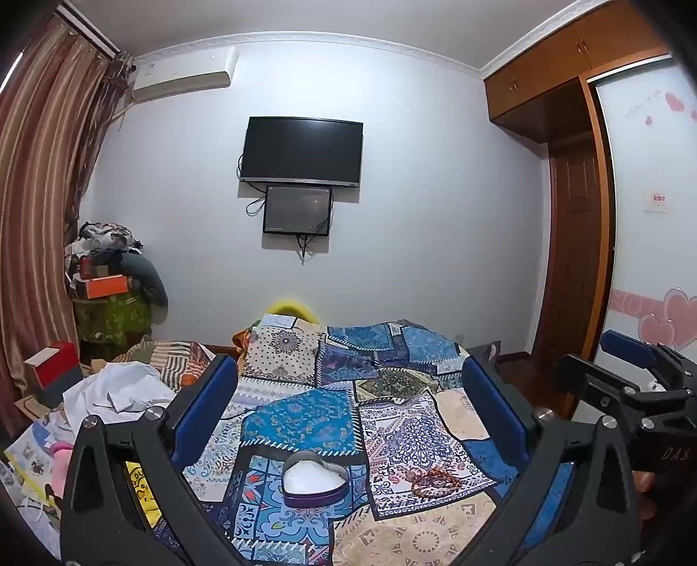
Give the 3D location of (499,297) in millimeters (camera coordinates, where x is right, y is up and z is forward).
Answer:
(1218, -137, 1925)

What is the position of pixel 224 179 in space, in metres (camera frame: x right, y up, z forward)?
(-0.798, 0.647, 1.493)

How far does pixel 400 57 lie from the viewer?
4.962 ft

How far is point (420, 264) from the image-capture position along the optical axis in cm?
176.9

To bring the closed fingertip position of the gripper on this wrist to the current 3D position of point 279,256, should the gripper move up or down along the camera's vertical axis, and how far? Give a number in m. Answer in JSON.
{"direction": "up", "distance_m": 0.187}

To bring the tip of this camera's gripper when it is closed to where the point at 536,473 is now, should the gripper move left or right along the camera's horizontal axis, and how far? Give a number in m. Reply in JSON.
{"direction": "right", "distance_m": 0.047}

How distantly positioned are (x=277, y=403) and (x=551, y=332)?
2251mm

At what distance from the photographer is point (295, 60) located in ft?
4.630

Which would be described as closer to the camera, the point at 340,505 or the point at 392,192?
the point at 340,505

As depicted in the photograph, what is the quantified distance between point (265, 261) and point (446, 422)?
1.428 metres

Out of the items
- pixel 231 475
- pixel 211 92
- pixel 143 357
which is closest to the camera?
pixel 231 475

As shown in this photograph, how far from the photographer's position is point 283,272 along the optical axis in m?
1.644

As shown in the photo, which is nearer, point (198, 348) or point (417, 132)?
point (198, 348)

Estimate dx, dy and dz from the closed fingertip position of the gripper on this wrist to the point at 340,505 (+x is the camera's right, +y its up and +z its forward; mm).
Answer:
(-13, -280, 146)

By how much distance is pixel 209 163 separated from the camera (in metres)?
1.459

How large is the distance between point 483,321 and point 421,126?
1557 millimetres

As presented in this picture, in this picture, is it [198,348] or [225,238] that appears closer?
[198,348]

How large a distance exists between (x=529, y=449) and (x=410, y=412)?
1.543 ft

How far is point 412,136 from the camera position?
162.8 centimetres

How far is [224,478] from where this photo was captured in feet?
1.005

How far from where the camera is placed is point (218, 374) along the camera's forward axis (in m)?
0.092

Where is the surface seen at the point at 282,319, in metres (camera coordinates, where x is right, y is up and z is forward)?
(-0.247, -0.144, 0.961)

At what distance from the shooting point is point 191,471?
1.013 feet

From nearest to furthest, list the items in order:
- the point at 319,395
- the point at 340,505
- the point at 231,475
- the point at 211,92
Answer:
the point at 340,505 → the point at 231,475 → the point at 319,395 → the point at 211,92

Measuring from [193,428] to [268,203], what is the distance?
1570mm

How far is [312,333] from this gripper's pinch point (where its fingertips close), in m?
0.813

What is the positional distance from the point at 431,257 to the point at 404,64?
153.2 cm
